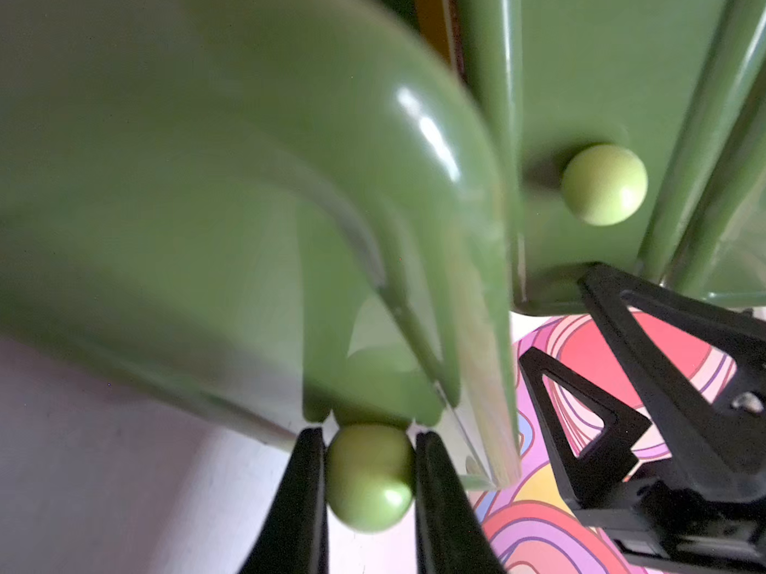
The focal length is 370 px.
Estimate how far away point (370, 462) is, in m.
0.079
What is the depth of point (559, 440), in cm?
21.6
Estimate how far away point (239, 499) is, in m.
0.105
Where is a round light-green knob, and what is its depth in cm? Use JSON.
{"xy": [604, 175], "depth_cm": 10.4}
